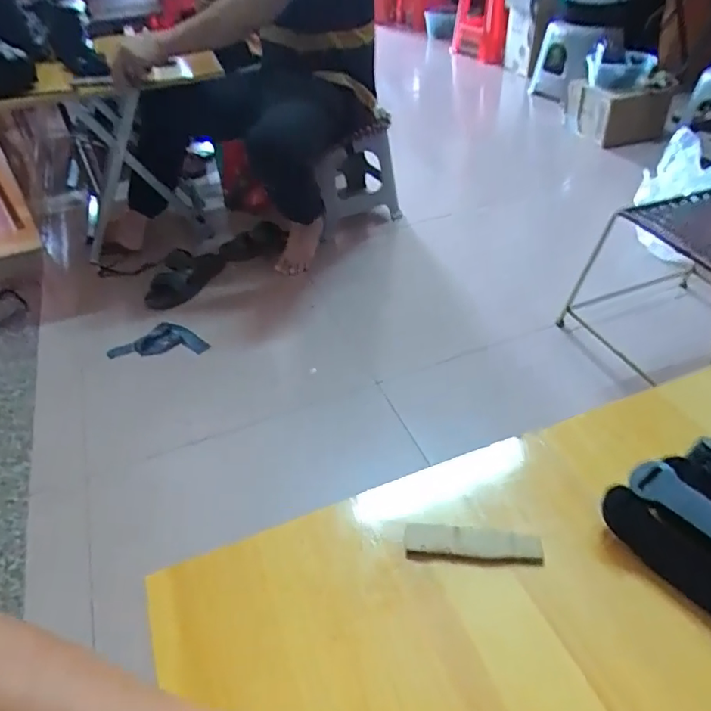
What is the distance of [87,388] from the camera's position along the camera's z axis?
1306mm

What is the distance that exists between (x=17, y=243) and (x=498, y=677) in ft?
6.017

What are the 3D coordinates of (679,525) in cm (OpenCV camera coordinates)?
(20.5, 10.7, 35.0)

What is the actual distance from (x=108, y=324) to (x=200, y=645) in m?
1.303

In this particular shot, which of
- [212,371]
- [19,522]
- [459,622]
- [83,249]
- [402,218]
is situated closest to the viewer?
[459,622]

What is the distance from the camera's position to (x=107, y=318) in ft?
4.941

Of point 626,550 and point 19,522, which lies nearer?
point 626,550

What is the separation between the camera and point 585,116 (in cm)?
255.1

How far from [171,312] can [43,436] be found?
50.1 centimetres

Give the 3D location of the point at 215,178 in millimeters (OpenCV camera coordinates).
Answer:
(-521, -656, 2055)

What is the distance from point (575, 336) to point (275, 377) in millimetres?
771

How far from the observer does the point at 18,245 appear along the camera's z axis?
1687mm

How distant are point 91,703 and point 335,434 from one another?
100.7 cm

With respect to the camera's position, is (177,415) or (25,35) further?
(25,35)

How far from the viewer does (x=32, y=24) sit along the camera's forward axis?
1.389m

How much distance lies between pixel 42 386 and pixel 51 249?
0.754 m

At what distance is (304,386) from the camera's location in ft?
4.351

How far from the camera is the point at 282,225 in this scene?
1.654 metres

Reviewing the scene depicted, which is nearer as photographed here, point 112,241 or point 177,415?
point 177,415

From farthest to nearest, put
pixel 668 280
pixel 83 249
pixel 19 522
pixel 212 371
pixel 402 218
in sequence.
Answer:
pixel 402 218 → pixel 83 249 → pixel 668 280 → pixel 212 371 → pixel 19 522

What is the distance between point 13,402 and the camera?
1.265 m

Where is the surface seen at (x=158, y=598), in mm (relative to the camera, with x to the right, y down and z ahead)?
(-124, 153, 349)

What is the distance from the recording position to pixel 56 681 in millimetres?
254
